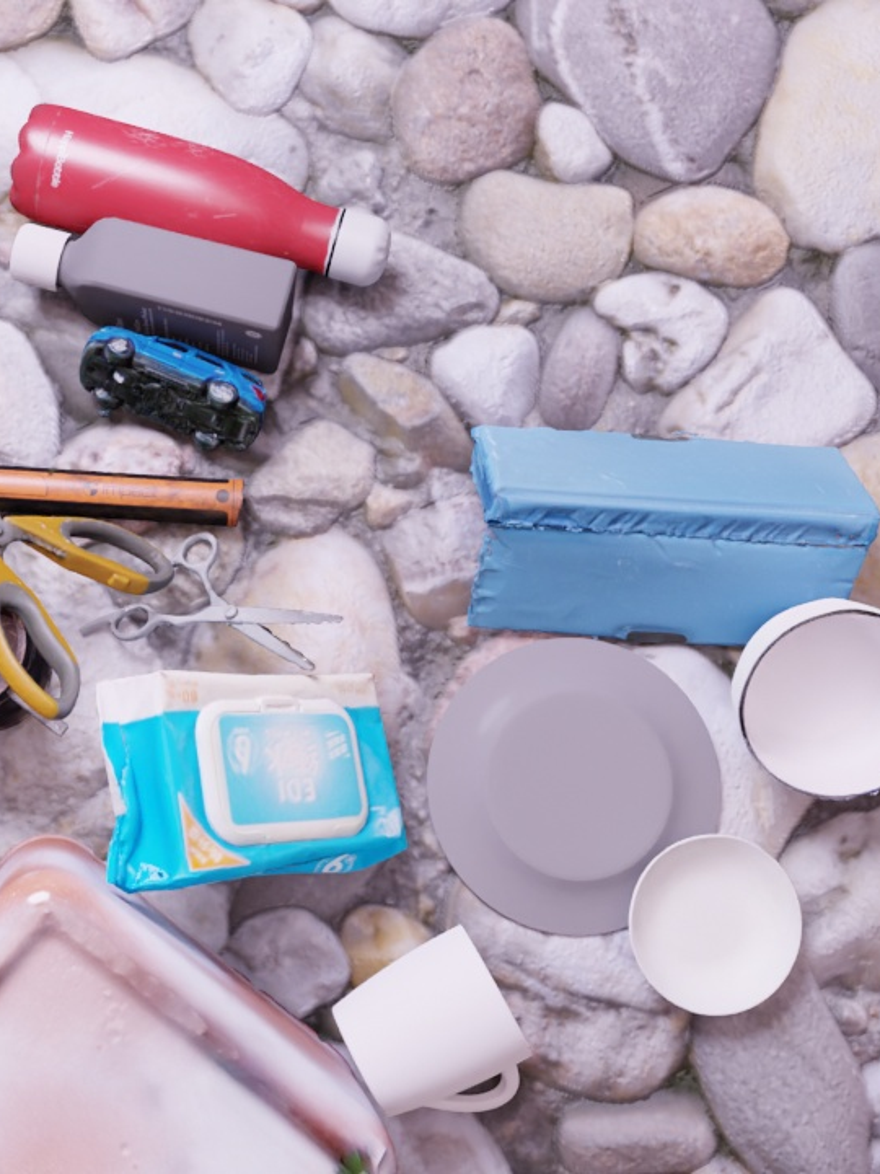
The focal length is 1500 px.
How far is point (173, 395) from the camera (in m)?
0.910
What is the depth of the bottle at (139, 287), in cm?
92.5
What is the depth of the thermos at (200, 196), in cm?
94.0
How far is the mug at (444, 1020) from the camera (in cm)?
85.4
